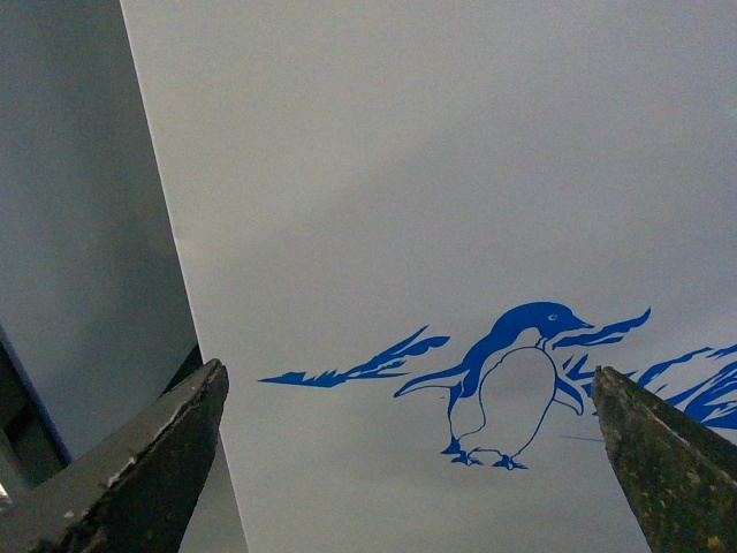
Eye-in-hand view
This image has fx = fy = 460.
Operator: What's the depth to the point at (244, 45)?
Robot: About 7.1 inches
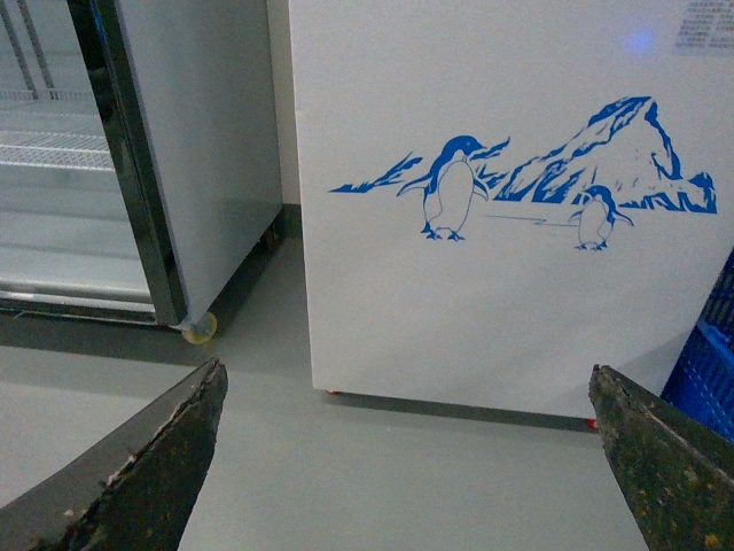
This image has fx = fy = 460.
Operator: What's the depth to the point at (583, 103)?
Robot: About 18.2 inches
